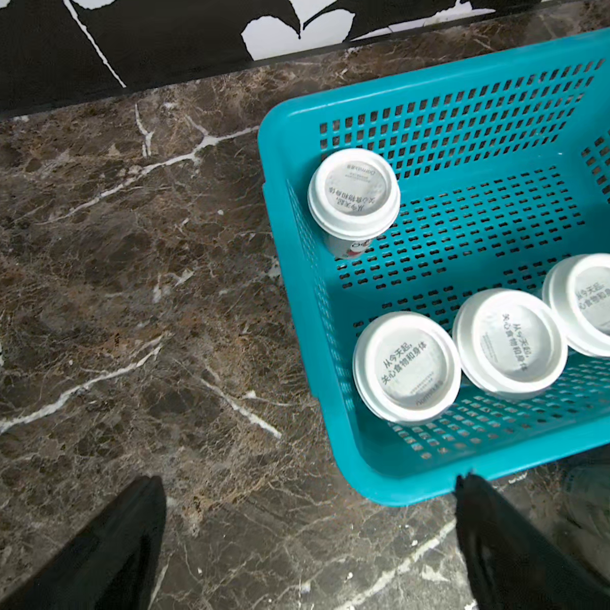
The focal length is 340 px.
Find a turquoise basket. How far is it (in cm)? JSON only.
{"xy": [556, 149], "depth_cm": 35.7}
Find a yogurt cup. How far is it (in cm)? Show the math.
Position in the image: (353, 189)
Edges: (333, 153), (374, 238)
Span in pixels = sqrt((374 - 333)^2 + (238 - 153)^2) = 94 px
True span ≈ 7.1 cm
Depth = focal length * true span / span in pixels = 340 * 7.1 / 94 = 25.7 cm
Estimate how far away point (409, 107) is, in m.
0.284
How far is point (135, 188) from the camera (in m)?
0.358
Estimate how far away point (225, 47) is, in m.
0.415
